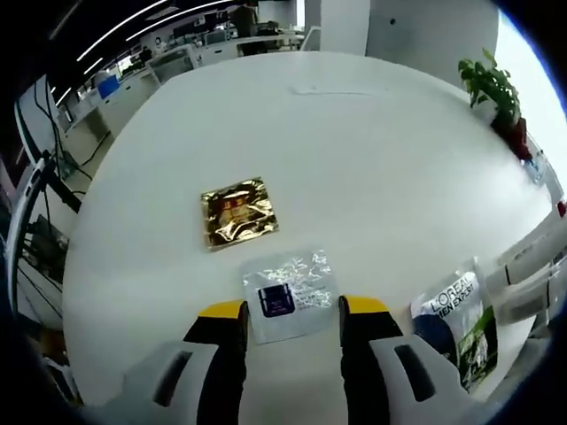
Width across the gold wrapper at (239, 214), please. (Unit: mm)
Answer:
I'd put it at 63 millimeters.
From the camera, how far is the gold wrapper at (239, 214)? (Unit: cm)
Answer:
Looks like 16.1 centimeters.
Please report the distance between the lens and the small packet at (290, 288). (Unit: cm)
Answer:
The small packet at (290, 288) sits about 12.7 centimeters away.
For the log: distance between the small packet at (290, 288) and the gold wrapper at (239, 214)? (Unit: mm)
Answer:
That's roughly 76 millimeters.
